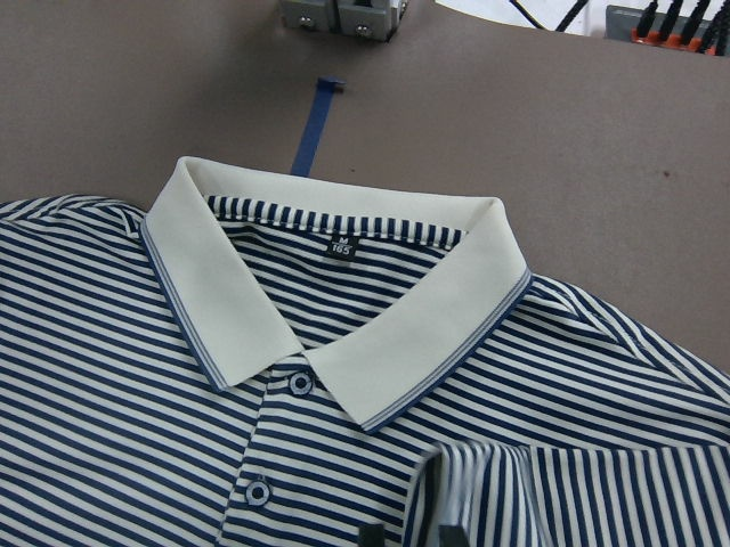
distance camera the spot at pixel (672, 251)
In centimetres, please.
Approximately 26.2 centimetres.

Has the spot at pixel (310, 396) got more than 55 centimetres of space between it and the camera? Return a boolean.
false

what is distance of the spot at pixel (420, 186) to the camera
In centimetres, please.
Looks like 27.9 centimetres.

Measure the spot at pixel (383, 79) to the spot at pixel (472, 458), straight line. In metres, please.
I get 0.206 metres.

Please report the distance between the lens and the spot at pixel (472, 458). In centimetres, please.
Somewhere near 22.3 centimetres.

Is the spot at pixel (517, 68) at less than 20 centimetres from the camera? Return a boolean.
false

